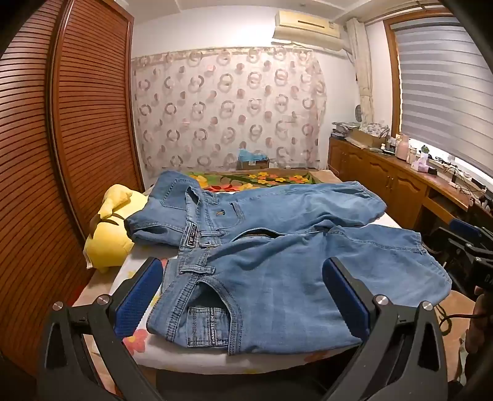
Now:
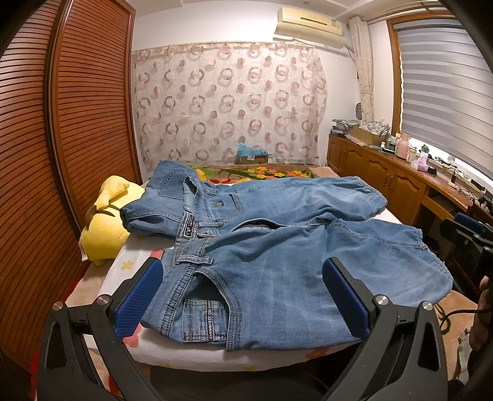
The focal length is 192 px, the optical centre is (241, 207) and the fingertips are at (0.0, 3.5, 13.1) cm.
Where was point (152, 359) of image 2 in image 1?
[158, 363]
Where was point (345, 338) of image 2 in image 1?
[343, 342]
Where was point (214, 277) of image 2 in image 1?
[216, 286]
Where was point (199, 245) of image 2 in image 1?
[201, 255]
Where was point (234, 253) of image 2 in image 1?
[235, 263]
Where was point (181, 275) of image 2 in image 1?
[185, 284]
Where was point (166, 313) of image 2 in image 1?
[171, 320]
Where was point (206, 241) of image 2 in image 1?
[208, 251]
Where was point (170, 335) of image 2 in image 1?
[175, 341]
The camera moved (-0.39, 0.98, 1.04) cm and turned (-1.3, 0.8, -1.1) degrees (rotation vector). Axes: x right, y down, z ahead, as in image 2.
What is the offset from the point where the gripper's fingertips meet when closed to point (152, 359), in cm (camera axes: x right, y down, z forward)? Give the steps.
In image 1: (158, 363)
Lens distortion: too large to triangulate
Depth ≈ 15.6 cm
Right of the camera ≈ -10.7 cm
Down from the camera ≈ 18.1 cm
From the fingertips = (right, down, depth) − fingertips = (-10.7, 18.1, 15.6) − (0.0, 3.5, 13.1) = (-10.7, 14.6, 2.5) cm
Would closing now pinch that exact spot? no
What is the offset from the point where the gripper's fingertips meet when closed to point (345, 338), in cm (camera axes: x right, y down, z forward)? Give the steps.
In image 1: (343, 342)
Lens distortion: too large to triangulate
Depth ≈ 15.6 cm
Right of the camera ≈ 11.9 cm
Down from the camera ≈ 14.8 cm
From the fingertips = (right, down, depth) − fingertips = (11.9, 14.8, 15.6) − (0.0, 3.5, 13.1) = (11.9, 11.3, 2.5) cm
Would closing now pinch that exact spot? no
